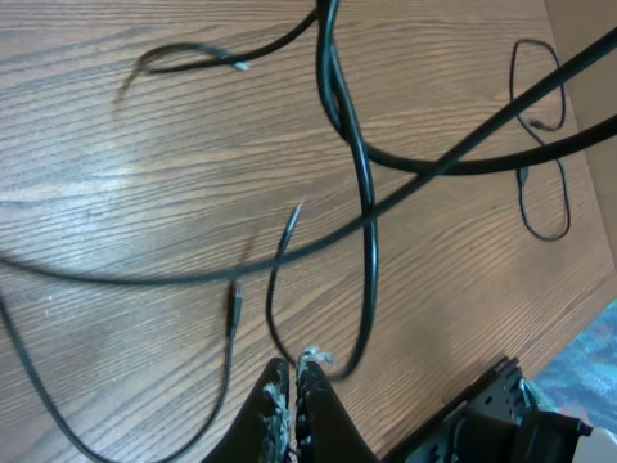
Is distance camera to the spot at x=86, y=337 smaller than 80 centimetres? Yes
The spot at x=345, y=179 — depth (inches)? Close to 18.7 inches.
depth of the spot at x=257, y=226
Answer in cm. 40.9 centimetres from the camera.
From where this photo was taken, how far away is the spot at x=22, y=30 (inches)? Somewhere near 12.5 inches.
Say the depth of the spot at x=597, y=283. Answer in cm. The depth is 77.7 centimetres.
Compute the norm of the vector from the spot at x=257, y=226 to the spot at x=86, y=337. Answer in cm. I get 17.5 centimetres.
